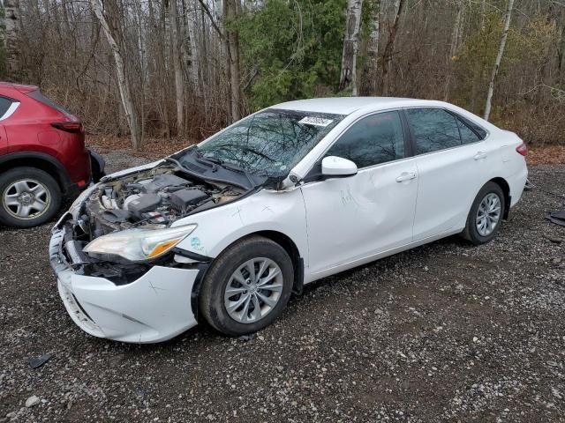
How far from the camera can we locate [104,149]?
32.7 feet

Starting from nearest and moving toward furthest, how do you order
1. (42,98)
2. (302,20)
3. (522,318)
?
(522,318)
(42,98)
(302,20)

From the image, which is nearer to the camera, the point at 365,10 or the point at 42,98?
the point at 42,98

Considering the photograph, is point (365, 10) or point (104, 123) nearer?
point (365, 10)

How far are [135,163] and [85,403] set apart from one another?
6.55 metres

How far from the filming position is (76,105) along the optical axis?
11773mm

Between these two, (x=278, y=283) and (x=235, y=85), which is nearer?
(x=278, y=283)

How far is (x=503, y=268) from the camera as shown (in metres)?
4.21

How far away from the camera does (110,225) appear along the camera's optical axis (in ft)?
9.77

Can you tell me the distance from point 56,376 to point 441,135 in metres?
3.77

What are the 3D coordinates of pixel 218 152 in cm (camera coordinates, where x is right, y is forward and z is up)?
(-58, 386, 54)

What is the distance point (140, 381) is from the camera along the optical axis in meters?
2.69

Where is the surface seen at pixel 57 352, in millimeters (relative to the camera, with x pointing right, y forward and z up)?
(-1545, 2947, -974)

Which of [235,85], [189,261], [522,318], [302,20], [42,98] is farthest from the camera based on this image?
[235,85]

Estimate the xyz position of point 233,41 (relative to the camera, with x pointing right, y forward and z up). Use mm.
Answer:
(-1115, 9758, 3868)

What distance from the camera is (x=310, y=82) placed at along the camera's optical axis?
807cm

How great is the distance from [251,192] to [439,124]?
2.21 m

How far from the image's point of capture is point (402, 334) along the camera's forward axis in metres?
3.16

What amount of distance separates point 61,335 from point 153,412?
114 cm

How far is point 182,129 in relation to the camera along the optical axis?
11453mm

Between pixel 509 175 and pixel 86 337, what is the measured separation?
440cm

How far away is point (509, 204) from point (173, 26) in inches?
364

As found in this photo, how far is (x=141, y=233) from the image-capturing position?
2.73 metres
